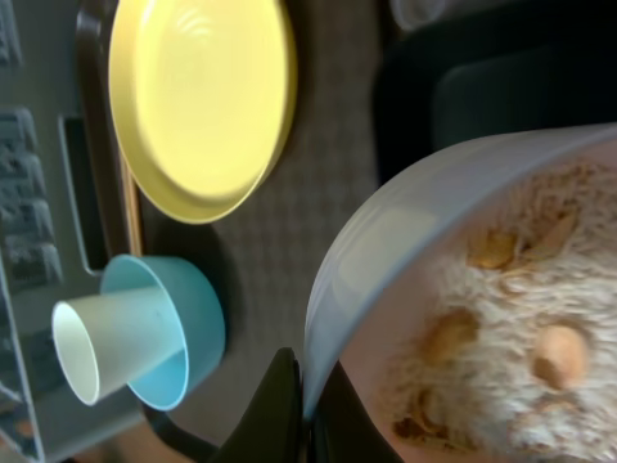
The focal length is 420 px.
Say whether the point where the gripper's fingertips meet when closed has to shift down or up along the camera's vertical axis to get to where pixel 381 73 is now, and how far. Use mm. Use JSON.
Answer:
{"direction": "up", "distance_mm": 99}

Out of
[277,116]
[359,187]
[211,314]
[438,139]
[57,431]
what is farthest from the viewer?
[57,431]

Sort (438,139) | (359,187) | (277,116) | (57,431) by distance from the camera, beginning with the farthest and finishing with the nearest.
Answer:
(57,431) > (277,116) > (359,187) > (438,139)

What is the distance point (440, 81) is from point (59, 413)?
40.5cm

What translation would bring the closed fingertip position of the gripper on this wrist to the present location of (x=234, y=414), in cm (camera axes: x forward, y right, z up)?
(24.0, -5.7, -11.3)

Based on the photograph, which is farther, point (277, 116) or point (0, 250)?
point (0, 250)

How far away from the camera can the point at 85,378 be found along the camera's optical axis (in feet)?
0.985

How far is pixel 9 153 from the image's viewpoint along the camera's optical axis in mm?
338

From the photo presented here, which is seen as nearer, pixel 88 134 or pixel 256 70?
pixel 256 70

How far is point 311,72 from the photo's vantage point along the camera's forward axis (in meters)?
0.230

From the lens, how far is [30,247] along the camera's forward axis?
1.147ft

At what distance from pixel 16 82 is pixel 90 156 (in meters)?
0.081

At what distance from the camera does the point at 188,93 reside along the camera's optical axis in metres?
0.292

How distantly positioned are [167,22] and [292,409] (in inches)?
11.90

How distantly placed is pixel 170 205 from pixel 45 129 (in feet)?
0.495

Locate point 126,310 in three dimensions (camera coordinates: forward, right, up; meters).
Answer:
(0.299, -0.132, -0.058)

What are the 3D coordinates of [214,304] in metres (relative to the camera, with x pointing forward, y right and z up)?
(0.311, -0.071, -0.054)

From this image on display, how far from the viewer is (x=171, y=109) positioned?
306 millimetres

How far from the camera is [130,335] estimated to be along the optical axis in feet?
0.964

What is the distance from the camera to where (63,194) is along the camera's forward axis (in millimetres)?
368

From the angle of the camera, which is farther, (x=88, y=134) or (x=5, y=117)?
(x=88, y=134)

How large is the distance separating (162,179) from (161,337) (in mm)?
121

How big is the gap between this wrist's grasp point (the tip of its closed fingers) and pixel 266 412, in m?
0.031

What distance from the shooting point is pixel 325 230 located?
0.802 ft

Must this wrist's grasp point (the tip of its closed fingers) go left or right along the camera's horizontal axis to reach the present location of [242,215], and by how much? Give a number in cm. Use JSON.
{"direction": "left", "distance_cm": 4.3}

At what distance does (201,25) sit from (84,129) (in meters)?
0.178

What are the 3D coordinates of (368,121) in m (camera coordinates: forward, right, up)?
(0.215, 0.031, 0.056)
